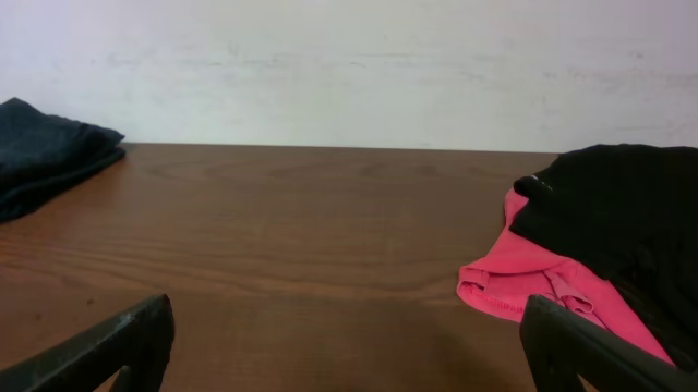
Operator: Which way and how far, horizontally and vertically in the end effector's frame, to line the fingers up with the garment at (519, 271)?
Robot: 16.3 centimetres to the right and 13.3 centimetres down.
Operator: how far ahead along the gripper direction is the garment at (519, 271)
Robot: 20.1 centimetres.
